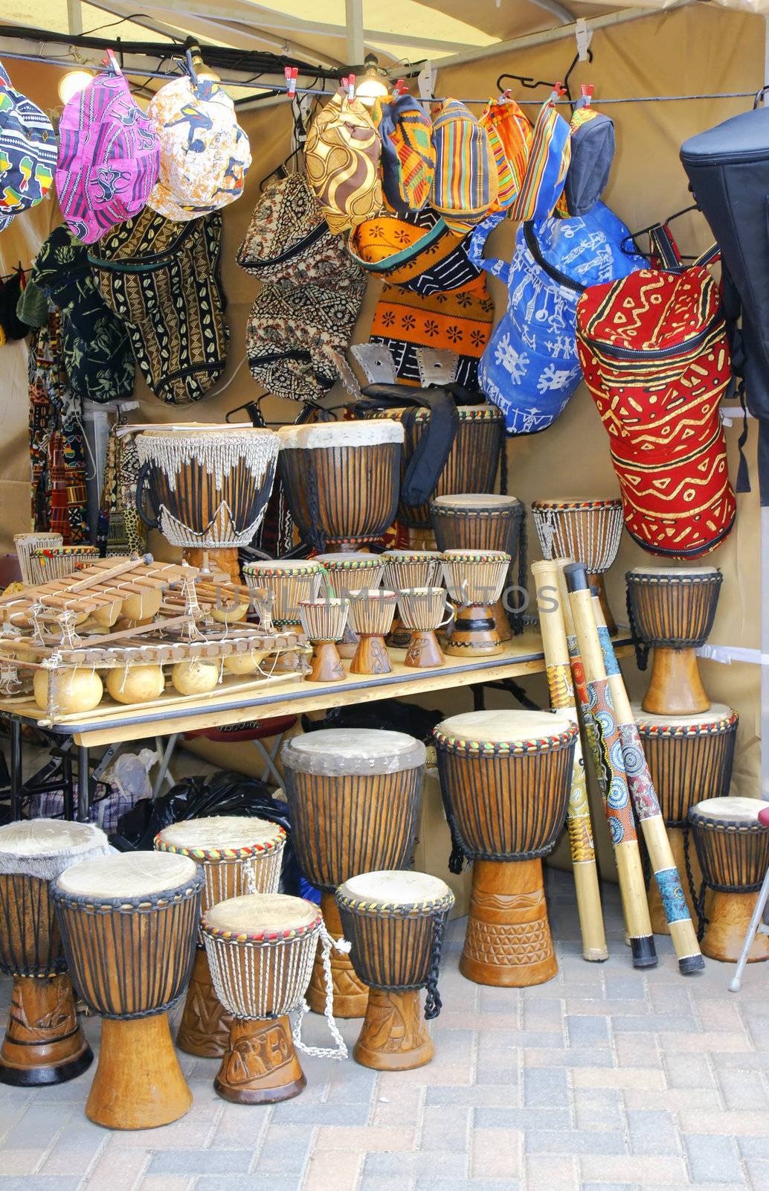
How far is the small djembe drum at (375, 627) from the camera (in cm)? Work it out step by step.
Edges: (372, 589), (372, 675)
Actual span ~ 25.9 cm
Span in pixels = 675 - 589 = 86 px
Focal length ~ 1340 px
Depth = focal length * actual span / span in pixels = 1340 * 25.9 / 86 = 403.6 cm
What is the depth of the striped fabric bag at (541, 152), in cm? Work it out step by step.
Edges: (555, 98), (522, 222)
Actual span ~ 36.9 cm
Span in pixels = sqrt((555 - 522)**2 + (222 - 98)**2) = 128 px
Depth = focal length * actual span / span in pixels = 1340 * 36.9 / 128 = 386.3 cm
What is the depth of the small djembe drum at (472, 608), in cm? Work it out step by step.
Edges: (475, 550), (475, 656)
Actual span ~ 33.9 cm
Span in pixels = 656 - 550 = 106 px
Depth = focal length * actual span / span in pixels = 1340 * 33.9 / 106 = 428.5 cm
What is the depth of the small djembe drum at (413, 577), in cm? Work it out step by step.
Edges: (409, 549), (406, 646)
Actual span ~ 31.2 cm
Span in pixels = sqrt((409 - 406)**2 + (646 - 549)**2) = 97 px
Depth = focal length * actual span / span in pixels = 1340 * 31.2 / 97 = 431.0 cm
